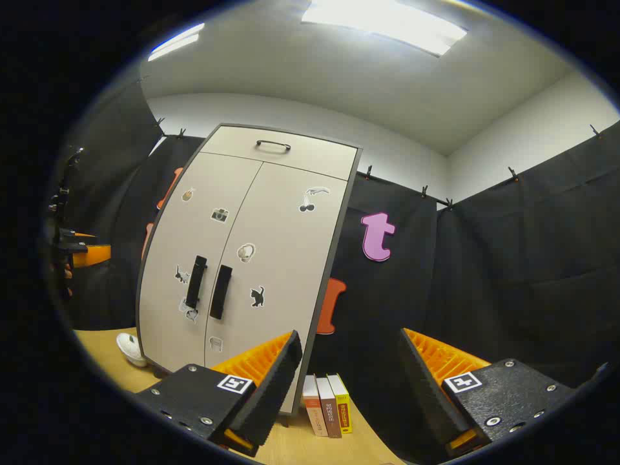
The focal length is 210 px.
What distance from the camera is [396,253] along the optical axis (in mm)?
942

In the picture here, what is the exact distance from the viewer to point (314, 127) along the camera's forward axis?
1982mm

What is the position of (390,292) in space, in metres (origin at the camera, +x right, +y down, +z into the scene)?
(0.372, 0.328, 0.887)

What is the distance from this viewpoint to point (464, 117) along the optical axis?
1.470 m

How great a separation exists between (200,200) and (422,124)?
248.2cm

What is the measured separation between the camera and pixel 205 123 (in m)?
1.699

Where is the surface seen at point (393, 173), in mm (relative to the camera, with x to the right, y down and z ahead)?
(813, -682, 1867)

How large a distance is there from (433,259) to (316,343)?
78.9 centimetres

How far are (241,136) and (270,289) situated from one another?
56.8 cm

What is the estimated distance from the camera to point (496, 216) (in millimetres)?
646

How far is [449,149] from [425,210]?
1882 millimetres

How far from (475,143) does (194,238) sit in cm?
271.3

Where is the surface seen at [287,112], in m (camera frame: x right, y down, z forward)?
(-0.321, -1.506, 1.951)

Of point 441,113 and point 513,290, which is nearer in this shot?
point 513,290

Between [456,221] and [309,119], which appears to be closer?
[456,221]

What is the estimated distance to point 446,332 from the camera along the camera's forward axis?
68.2cm

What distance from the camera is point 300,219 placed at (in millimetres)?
524

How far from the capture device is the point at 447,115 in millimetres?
1570

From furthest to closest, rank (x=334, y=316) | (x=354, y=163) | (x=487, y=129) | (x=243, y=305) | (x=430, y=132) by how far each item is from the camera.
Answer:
1. (x=430, y=132)
2. (x=487, y=129)
3. (x=334, y=316)
4. (x=354, y=163)
5. (x=243, y=305)

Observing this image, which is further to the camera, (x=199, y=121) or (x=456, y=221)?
(x=199, y=121)

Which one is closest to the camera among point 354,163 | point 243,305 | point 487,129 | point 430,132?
point 243,305

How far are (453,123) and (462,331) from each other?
241.3 cm

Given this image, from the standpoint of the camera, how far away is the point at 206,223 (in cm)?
50.1
